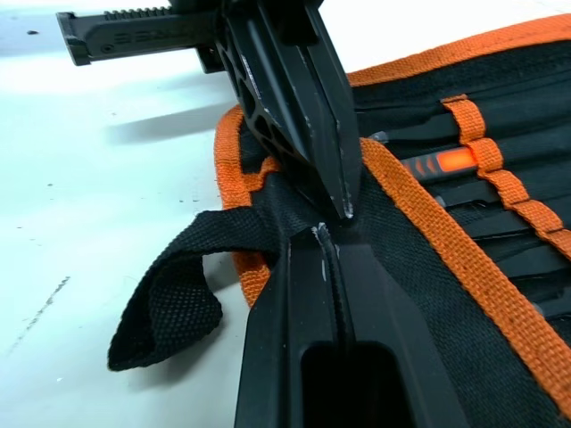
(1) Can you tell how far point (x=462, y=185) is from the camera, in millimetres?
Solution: 118 mm
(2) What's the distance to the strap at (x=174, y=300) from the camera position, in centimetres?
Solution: 8.5 cm
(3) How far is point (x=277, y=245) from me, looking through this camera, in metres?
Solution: 0.101 m
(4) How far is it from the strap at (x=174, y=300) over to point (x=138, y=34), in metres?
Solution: 0.098 m
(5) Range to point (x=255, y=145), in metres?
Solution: 0.126 m
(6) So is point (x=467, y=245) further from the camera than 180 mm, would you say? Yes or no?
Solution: no
